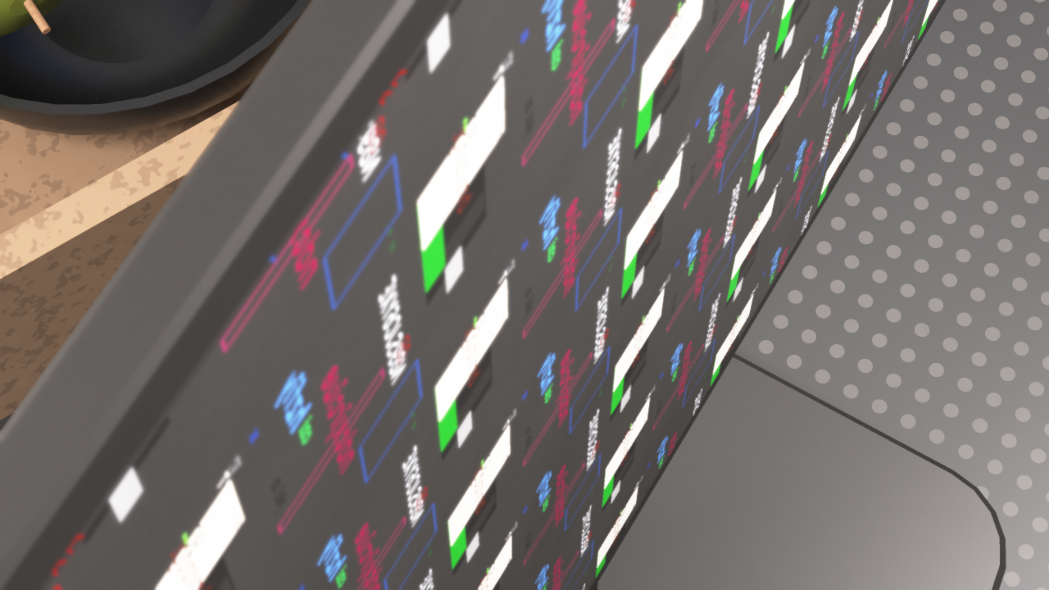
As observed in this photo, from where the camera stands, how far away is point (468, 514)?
35.0 centimetres

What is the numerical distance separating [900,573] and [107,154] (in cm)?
25.6

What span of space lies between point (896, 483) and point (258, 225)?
45.6cm

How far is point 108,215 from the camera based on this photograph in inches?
23.59

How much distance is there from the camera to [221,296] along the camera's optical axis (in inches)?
8.04

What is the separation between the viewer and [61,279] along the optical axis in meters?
0.611

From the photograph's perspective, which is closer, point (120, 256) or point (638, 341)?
point (638, 341)

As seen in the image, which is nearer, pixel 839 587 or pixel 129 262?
pixel 129 262

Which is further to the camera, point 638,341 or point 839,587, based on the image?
point 839,587

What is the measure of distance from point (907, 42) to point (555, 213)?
270mm

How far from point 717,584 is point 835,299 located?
0.095 meters

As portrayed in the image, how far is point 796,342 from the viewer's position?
66.6 centimetres

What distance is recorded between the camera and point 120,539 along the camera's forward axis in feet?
0.689

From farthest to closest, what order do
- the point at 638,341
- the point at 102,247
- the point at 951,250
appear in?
the point at 951,250 > the point at 102,247 > the point at 638,341

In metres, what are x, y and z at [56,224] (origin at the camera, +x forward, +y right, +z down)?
(0.598, -0.119, -0.018)

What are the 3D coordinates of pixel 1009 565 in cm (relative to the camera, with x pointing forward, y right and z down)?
(64.0, 13.1, 7.3)

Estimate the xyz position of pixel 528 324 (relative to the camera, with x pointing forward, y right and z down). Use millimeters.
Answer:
(323, 1, 4)

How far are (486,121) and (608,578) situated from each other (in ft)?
1.273

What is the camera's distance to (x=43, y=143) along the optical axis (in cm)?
68.8

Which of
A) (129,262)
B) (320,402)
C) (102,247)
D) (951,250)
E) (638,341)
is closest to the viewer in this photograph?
(129,262)

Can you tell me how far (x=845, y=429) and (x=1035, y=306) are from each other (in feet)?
0.234

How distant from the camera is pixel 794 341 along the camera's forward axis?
666mm

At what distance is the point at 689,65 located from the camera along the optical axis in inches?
13.25
